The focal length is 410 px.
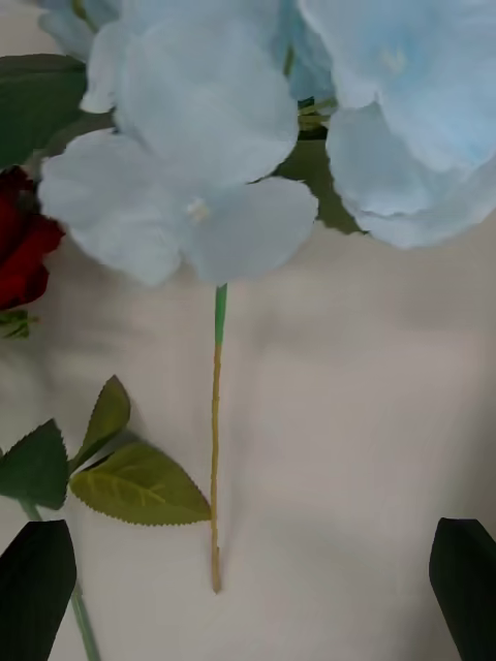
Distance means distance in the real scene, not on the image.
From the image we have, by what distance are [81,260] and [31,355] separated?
0.193 ft

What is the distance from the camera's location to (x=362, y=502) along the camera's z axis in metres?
0.197

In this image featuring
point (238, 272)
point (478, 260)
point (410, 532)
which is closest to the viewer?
point (238, 272)

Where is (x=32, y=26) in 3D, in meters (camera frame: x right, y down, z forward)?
(-0.087, -0.127, 0.167)

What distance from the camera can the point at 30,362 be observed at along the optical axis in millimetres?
208

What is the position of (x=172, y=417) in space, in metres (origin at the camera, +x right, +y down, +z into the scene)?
(-0.035, 0.043, 0.203)

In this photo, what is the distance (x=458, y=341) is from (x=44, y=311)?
191 mm

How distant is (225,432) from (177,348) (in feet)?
0.157

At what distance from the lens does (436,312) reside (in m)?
0.169

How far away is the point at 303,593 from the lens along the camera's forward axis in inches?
8.54

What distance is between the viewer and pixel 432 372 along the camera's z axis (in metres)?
0.175

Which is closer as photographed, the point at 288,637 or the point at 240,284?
the point at 240,284

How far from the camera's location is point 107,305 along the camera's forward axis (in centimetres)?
19.3

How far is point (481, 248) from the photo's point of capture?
16.0 cm

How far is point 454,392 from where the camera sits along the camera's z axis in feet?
0.578

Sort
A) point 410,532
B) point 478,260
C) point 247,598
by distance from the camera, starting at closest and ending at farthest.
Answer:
point 478,260, point 410,532, point 247,598

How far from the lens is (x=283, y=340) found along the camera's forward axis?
18.3 cm

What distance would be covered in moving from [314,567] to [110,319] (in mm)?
165

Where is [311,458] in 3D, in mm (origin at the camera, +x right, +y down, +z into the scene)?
(33, 61, 196)

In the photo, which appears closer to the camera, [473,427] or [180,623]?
[473,427]

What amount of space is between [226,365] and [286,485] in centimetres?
6.9

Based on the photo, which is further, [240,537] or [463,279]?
[240,537]

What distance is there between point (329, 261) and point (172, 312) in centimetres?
7.4
